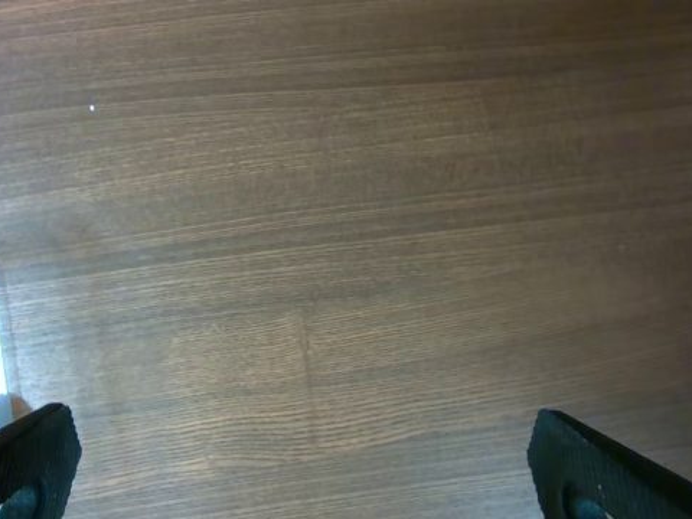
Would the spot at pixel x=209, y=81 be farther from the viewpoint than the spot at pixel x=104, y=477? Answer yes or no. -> yes
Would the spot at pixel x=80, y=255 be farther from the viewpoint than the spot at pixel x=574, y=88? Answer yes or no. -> no
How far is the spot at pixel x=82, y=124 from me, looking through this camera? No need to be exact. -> 34 centimeters
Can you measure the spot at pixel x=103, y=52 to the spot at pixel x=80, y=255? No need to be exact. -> 16 centimeters
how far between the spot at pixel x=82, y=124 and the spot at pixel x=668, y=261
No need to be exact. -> 46 centimeters
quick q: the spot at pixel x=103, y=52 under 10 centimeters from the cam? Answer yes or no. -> no
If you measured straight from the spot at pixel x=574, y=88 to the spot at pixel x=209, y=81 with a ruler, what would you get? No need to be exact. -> 29 centimeters
